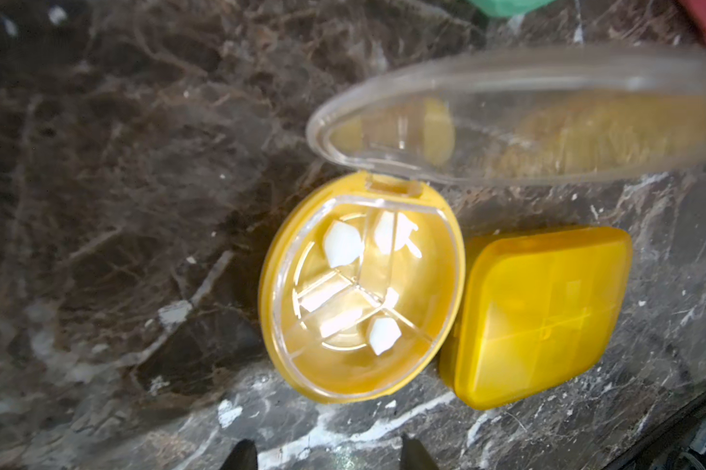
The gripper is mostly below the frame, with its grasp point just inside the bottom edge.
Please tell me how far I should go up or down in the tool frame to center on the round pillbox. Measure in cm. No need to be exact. Up: 4 centimeters
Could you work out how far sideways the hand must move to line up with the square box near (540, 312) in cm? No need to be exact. Right: 9 centimeters
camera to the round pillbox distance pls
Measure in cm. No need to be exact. ~11 centimeters
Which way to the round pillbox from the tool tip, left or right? Right
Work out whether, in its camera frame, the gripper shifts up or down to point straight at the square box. Up
